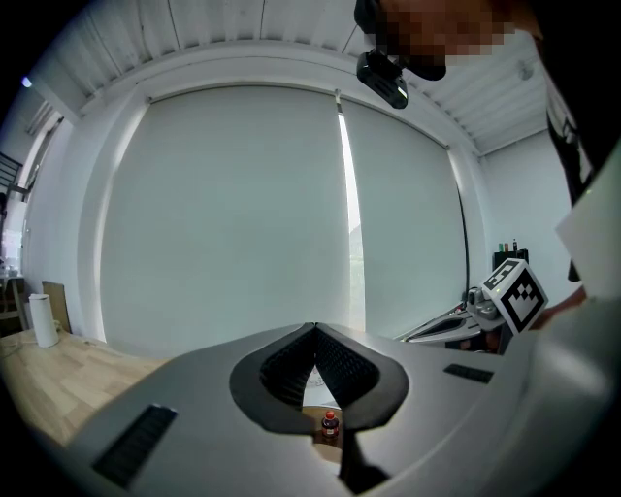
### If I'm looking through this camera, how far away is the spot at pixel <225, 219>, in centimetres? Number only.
70.8

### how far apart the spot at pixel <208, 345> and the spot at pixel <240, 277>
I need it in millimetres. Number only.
455

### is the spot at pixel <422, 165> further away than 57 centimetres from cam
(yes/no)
Yes.

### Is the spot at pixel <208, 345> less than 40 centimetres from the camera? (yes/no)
No.

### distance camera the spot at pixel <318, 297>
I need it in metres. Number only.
0.841

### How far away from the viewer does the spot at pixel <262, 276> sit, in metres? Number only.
0.753

